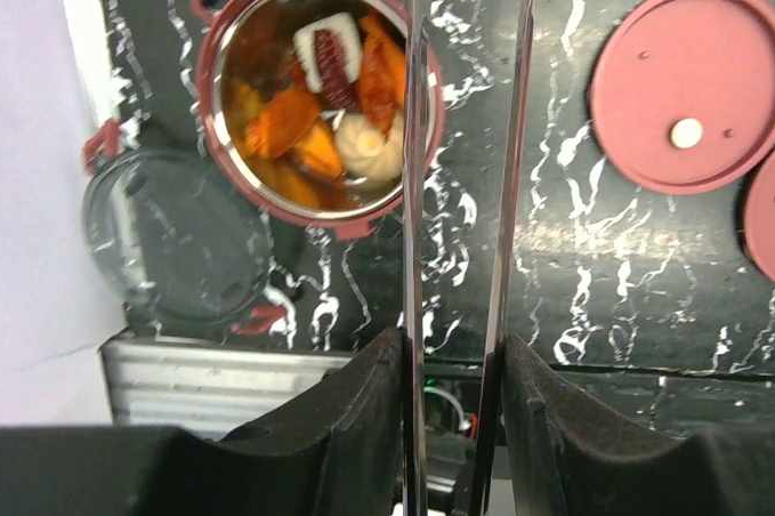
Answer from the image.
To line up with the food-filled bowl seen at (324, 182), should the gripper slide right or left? left
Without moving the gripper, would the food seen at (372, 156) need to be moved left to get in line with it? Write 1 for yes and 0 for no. 0
